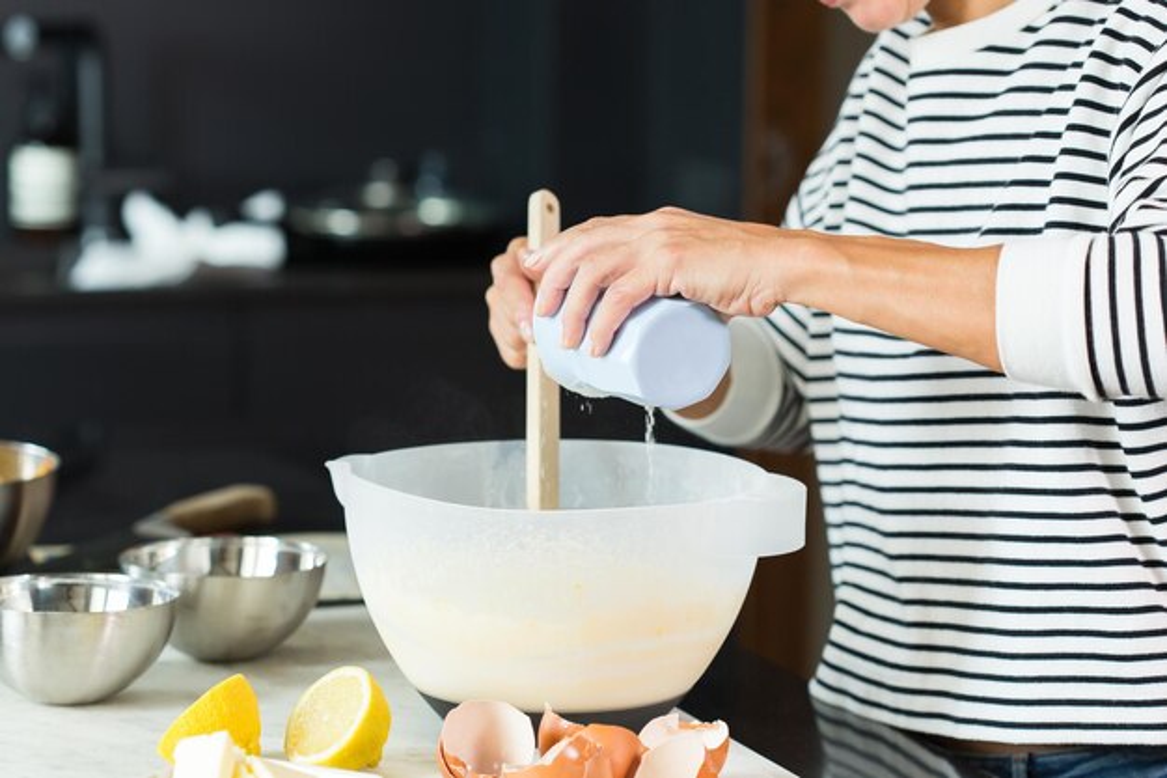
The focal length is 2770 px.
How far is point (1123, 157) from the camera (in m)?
1.78
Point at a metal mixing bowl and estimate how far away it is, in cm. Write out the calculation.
Pixel: (233, 590)
Edges: (122, 568), (317, 596)
Span in pixels = sqrt((317 - 122)**2 + (596 - 568)**2) = 197 px
True span ~ 13.4 cm
Depth = focal length * true span / span in pixels = 2770 * 13.4 / 197 = 188.4 cm
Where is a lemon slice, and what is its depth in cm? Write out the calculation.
Pixel: (340, 722)
Edges: (289, 758), (381, 691)
Span in pixels = sqrt((381 - 289)**2 + (758 - 691)**2) = 114 px
True span ~ 6.8 cm
Depth = focal length * true span / span in pixels = 2770 * 6.8 / 114 = 165.2 cm
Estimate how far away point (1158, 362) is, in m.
1.65
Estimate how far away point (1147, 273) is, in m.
1.65
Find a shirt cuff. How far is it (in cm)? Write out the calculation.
Pixel: (1044, 312)
Edges: (1041, 239), (1048, 387)
Span in pixels = sqrt((1048 - 1041)**2 + (387 - 239)**2) = 148 px
True span ~ 8.8 cm
Depth = focal length * true span / span in pixels = 2770 * 8.8 / 148 = 164.7 cm
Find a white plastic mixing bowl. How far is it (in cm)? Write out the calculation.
Pixel: (560, 568)
Edges: (358, 571), (802, 541)
Span in pixels = sqrt((802 - 358)**2 + (571 - 541)**2) = 445 px
True span ~ 26.7 cm
Depth = focal length * true span / span in pixels = 2770 * 26.7 / 445 = 166.2 cm
